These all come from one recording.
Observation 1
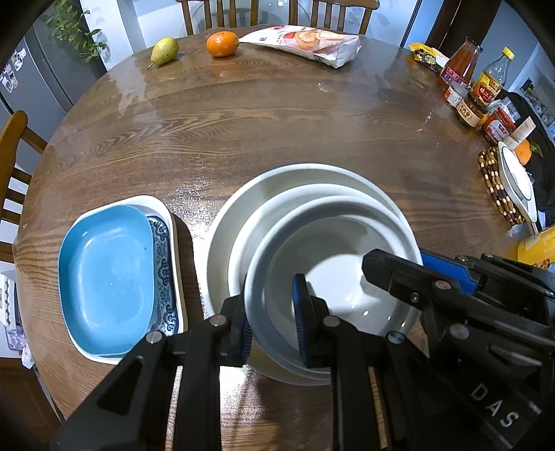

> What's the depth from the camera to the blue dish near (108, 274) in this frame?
I'd estimate 149 mm.
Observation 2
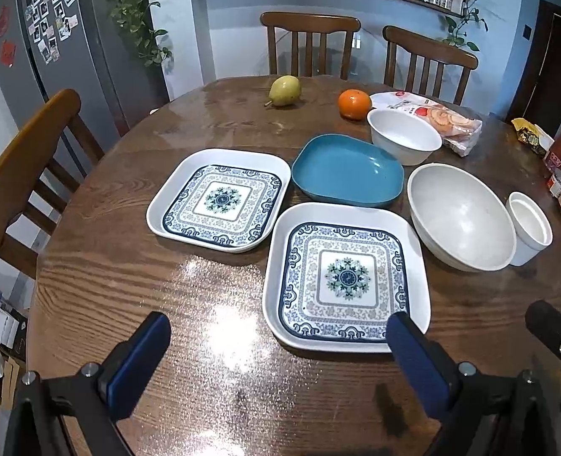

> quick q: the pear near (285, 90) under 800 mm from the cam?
Yes
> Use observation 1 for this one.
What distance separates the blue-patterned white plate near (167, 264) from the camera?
Maybe 154 mm.
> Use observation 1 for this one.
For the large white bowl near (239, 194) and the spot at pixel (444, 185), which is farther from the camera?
It would be the spot at pixel (444, 185).
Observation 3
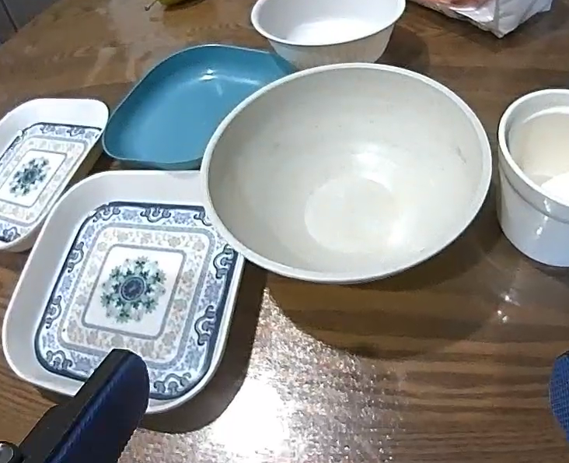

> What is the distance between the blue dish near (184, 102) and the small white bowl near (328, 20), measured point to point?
Just about 141 mm.
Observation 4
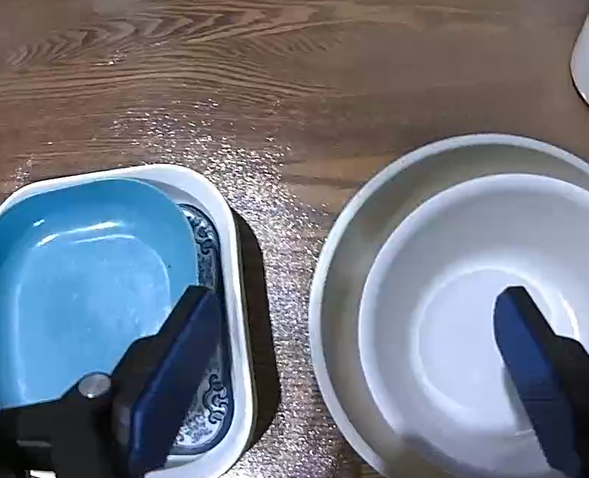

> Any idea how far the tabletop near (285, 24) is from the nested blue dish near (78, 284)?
Roughly 198 mm in a straight line.
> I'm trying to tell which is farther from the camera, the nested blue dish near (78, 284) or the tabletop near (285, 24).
The tabletop lies farther out.
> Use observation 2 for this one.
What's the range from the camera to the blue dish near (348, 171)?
The camera is 321 mm from the blue dish near (348, 171).
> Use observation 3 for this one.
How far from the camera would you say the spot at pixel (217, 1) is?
Maybe 472 mm.
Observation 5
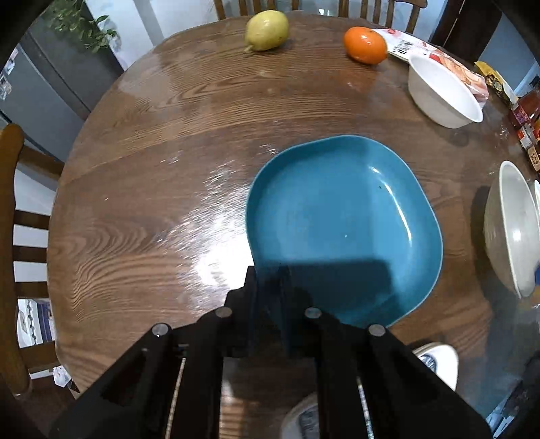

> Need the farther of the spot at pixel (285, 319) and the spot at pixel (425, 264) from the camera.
The spot at pixel (425, 264) is further.
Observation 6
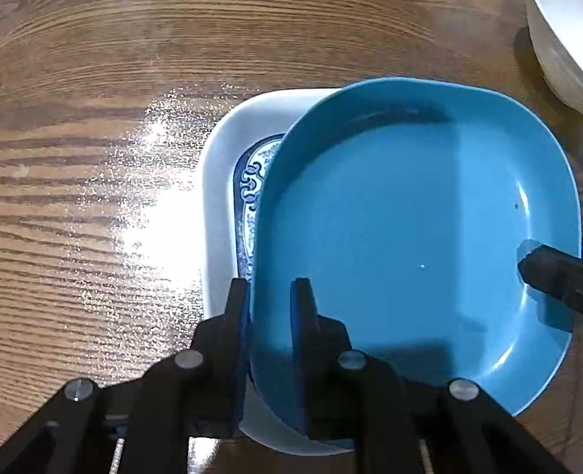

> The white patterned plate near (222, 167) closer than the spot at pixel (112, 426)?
No
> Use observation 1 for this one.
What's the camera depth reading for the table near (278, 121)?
About 234 mm from the camera.
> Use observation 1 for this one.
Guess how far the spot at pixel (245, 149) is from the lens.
Looks like 217 mm.
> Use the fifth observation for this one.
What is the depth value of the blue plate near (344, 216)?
Depth: 130 mm.
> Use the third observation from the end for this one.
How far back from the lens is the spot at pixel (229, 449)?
It's about 173 mm away.
